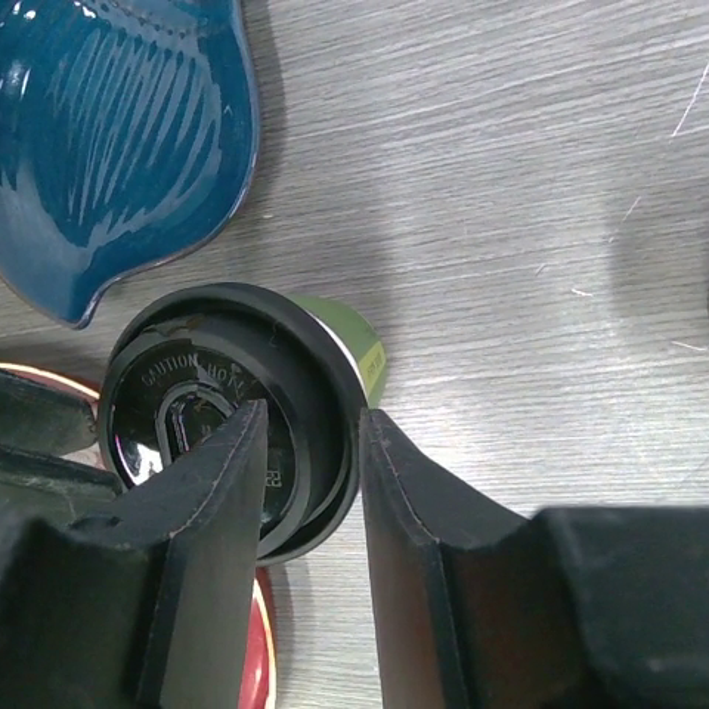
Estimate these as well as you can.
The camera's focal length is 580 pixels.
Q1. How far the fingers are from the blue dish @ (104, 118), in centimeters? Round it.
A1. 21cm

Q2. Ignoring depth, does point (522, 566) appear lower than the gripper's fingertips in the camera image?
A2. yes

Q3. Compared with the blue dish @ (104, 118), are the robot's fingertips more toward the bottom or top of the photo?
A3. bottom

